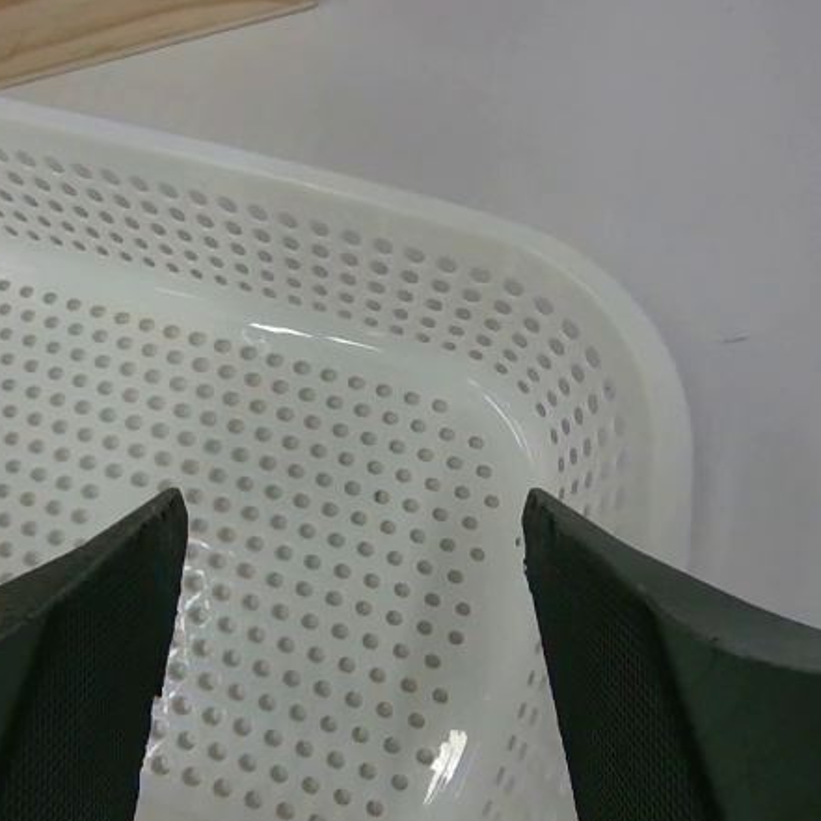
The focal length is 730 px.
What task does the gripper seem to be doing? Reaching into or over an empty basket
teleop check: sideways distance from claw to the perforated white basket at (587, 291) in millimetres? right by 72 mm
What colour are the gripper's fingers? Black or very dark grey
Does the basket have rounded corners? Yes, the corner in view is rounded.
